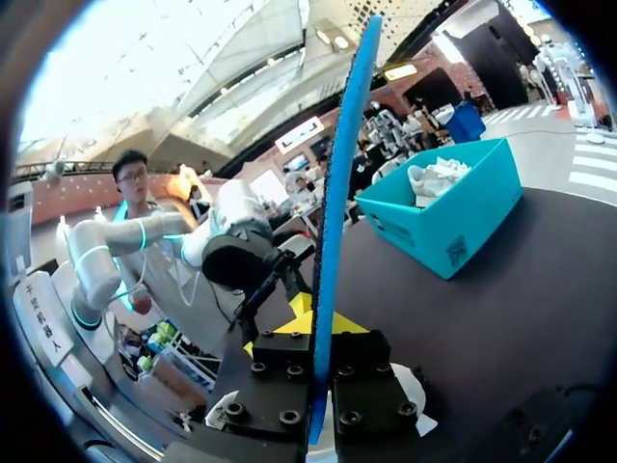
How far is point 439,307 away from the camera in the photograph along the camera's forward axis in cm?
26.8

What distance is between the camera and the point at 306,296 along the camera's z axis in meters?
0.204

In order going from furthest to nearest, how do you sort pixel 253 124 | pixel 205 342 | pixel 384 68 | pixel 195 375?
pixel 253 124 > pixel 384 68 > pixel 195 375 > pixel 205 342

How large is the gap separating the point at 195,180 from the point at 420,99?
6.692 m

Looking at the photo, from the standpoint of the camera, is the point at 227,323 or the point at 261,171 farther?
the point at 261,171

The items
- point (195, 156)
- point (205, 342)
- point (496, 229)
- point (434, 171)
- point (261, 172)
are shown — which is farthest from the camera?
point (261, 172)

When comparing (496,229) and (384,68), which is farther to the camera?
(384,68)

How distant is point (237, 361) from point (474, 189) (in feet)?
2.285

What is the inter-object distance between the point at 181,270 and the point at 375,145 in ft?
13.071

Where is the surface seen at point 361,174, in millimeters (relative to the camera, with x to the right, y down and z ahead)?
(353, -573, 1756)

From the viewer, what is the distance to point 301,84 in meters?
5.297

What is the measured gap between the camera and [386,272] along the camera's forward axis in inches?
17.42

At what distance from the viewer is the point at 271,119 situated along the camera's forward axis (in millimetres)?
6173

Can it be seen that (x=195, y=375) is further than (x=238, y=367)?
Yes

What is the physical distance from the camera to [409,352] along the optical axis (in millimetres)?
237

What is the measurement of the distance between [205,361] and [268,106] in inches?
274.50

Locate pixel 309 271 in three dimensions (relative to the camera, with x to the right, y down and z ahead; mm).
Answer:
(-44, 125, 735)

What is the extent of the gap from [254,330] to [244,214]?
0.603 feet

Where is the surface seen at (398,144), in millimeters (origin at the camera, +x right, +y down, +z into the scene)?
(1653, -2010, 3838)

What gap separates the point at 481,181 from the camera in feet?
0.849

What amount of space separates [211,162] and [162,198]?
3.356 metres

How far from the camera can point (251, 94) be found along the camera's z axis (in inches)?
187.37

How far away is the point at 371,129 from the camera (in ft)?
14.352
